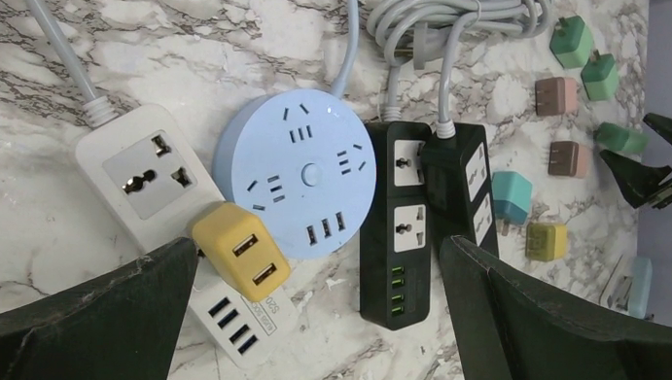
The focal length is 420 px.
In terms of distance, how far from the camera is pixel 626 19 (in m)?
0.61

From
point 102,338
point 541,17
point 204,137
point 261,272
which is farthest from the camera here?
point 541,17

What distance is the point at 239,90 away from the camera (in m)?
0.27

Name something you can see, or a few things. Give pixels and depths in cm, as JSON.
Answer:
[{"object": "round pale blue socket hub", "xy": [299, 173], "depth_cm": 26.3}, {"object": "long white plastic power strip", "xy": [150, 175], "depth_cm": 21.0}]

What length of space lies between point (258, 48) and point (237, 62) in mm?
18

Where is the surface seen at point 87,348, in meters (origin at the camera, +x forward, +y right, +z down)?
(0.082, -0.049, 0.031)

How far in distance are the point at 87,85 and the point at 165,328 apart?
14.6 centimetres

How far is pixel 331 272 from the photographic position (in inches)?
12.49

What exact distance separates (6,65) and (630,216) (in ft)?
2.57

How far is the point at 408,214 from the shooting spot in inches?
12.57

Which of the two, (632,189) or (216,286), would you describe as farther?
(632,189)

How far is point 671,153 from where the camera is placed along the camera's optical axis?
2.172 ft

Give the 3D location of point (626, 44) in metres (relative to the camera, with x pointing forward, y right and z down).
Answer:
(0.614, 0.431, -0.216)

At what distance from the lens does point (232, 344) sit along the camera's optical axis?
242mm

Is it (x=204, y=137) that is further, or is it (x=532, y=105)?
(x=532, y=105)

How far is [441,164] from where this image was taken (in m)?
0.30

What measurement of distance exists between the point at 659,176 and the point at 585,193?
0.10 metres

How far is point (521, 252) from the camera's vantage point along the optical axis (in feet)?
1.55
